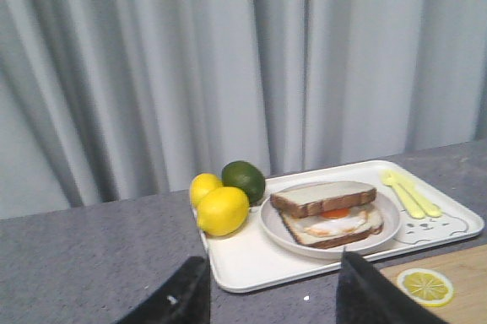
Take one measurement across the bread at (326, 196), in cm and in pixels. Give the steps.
Actual span ~ 14.6 cm
Edge pixels: (275, 207), (375, 187)
Apparent span = sqrt((375 - 275)**2 + (207 - 187)**2) = 102 px
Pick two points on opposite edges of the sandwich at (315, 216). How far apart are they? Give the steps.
Actual span ~ 13.7 cm
Edge pixels: (283, 223), (374, 205)
Apparent span = sqrt((374 - 283)**2 + (223 - 205)**2) = 93 px
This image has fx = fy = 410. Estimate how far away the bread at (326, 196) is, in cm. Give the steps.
Distance from the camera = focal length * actual span / apparent span = 410 * 14.6 / 102 = 58.7 cm
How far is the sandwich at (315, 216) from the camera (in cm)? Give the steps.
Distance from the camera = focal length * actual span / apparent span = 410 * 13.7 / 93 = 60.4 cm
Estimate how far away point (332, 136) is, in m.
0.82
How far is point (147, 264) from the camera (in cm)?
54.2
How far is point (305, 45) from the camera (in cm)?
70.5
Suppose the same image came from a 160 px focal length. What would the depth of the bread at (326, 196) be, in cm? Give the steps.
Distance from the camera = focal length * actual span / apparent span = 160 * 14.6 / 102 = 22.9 cm
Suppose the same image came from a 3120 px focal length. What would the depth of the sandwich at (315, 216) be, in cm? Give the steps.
Distance from the camera = focal length * actual span / apparent span = 3120 * 13.7 / 93 = 459.6 cm
